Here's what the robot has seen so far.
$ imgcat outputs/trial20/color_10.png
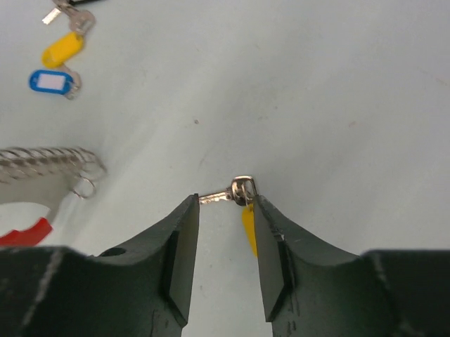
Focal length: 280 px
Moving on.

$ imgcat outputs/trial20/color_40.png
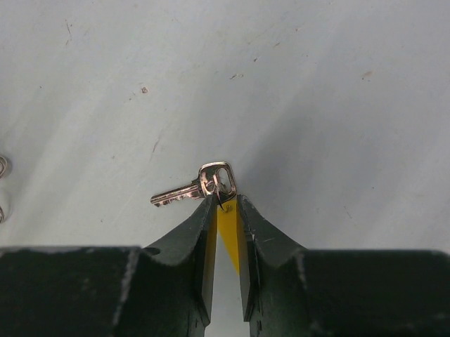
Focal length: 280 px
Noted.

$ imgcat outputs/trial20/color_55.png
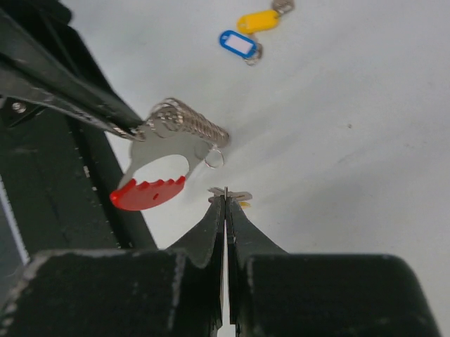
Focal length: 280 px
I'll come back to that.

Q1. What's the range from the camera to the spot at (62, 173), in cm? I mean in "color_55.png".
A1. 34.6cm

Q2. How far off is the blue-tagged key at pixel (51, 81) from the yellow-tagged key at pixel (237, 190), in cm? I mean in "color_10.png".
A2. 21.3cm

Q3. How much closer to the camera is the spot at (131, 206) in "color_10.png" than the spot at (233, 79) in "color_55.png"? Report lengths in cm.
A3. 6.5cm

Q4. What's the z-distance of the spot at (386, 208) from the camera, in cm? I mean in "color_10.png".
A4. 21.8cm

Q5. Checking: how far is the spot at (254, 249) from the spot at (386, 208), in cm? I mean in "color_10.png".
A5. 11.1cm

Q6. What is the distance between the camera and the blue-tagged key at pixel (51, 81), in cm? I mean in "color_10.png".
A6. 26.8cm

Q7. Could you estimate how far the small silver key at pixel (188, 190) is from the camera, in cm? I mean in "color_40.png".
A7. 16.7cm

